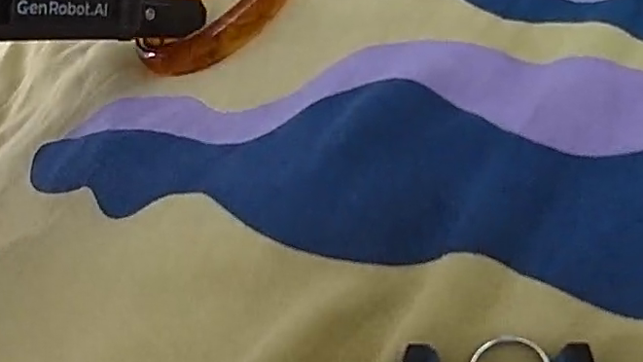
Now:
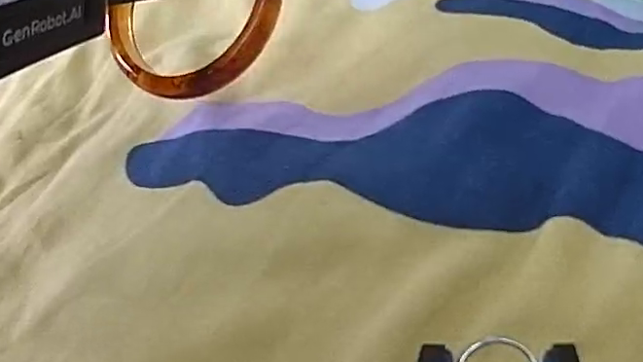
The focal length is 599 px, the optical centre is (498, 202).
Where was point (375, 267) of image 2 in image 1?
[238, 298]
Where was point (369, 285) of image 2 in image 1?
[230, 320]
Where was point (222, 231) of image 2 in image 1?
[98, 246]
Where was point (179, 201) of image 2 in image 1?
[67, 210]
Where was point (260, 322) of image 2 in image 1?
[123, 357]
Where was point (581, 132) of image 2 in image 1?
[495, 129]
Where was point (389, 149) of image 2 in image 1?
[272, 155]
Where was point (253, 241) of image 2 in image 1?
[127, 261]
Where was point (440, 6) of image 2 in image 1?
out of view
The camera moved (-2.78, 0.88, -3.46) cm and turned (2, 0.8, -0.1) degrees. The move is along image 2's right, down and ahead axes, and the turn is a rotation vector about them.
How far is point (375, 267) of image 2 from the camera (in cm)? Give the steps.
Match in image 1: (238, 298)
Lens distortion: too large to triangulate
Depth ≈ 16.0 cm
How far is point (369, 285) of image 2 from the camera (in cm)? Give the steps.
Match in image 1: (230, 320)
Lens distortion: too large to triangulate
Depth ≈ 15.6 cm
